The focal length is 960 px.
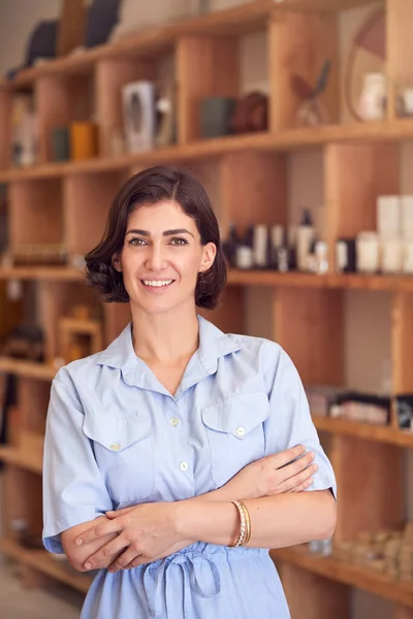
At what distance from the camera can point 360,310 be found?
351 cm

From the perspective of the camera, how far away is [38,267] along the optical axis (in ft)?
15.5

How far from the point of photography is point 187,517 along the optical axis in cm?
168

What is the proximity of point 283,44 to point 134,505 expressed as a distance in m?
2.13

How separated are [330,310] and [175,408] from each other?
181cm

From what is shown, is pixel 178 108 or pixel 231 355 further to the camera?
pixel 178 108

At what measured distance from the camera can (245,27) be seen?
3711 millimetres

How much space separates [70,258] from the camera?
4570 millimetres

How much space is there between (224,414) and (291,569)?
190 cm

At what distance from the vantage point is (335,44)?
11.5 feet

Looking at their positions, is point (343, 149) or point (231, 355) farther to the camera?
point (343, 149)

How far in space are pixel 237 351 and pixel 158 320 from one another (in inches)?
6.7

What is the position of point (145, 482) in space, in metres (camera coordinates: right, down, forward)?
(-0.11, 0.32, 1.78)

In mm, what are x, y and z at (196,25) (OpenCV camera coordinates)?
(-38, -1091, 3691)

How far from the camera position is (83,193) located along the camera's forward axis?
4.61 m

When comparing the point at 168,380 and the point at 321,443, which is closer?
the point at 168,380

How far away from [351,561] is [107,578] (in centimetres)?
160

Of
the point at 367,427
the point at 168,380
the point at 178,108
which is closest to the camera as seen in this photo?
the point at 168,380

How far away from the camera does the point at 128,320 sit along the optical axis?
4.26 meters

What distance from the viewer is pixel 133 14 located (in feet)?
14.5

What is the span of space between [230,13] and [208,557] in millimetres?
2309

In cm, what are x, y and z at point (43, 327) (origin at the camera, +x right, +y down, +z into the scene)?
(-85, 9, 506)

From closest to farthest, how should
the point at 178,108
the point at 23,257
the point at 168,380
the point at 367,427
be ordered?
the point at 168,380
the point at 367,427
the point at 178,108
the point at 23,257
